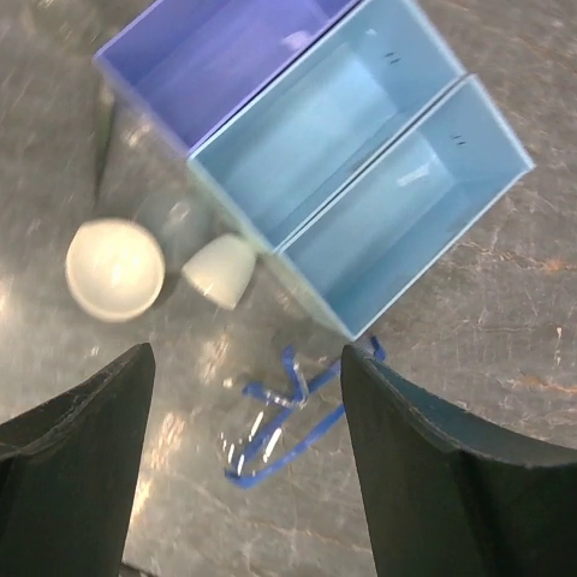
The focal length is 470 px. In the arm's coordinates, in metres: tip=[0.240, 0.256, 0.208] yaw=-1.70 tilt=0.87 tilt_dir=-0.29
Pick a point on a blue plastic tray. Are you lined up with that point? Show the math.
Blue plastic tray: at (191, 60)
Going straight down, the gripper lands at: (201, 315)
Offset right in the picture ~ -0.005 m
Offset up in the picture ~ 0.180 m
Picture right, in the arm's axes = (cos(yaw), sin(yaw)) = (cos(-1.70), sin(-1.70)) = (-0.129, -0.992)
Picture up, in the arm's axes = (-sin(yaw), cos(yaw)) = (0.992, -0.129)
Move = offset right * picture right + offset up * picture up = -0.005 * (-0.129, -0.992) + 0.180 * (0.992, -0.129) = (0.179, -0.018) m
Goal = tip + move = (0.240, 0.256) + (0.179, -0.018) = (0.419, 0.238) m
Length of the move = sqrt(0.179**2 + (-0.018)**2) = 0.180 m
Lined up (within 0.02 m)? 0.180 >= 0.02, so no
